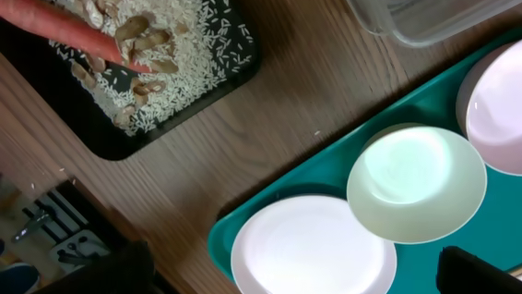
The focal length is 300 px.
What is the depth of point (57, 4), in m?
0.258
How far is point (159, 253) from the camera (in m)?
0.366
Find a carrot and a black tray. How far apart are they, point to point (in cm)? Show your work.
Carrot: at (48, 21), depth ≈ 25.1 cm
Black tray: at (28, 50), depth ≈ 27.2 cm
Offset across the image ≈ 4.0 cm
Depth offset = 27.2 − 25.1 = 2.1 cm
Total distance = √(offset across the image² + depth offset²) = √(4.0² + 2.1²) = 4.5 cm
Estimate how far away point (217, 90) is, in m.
0.287
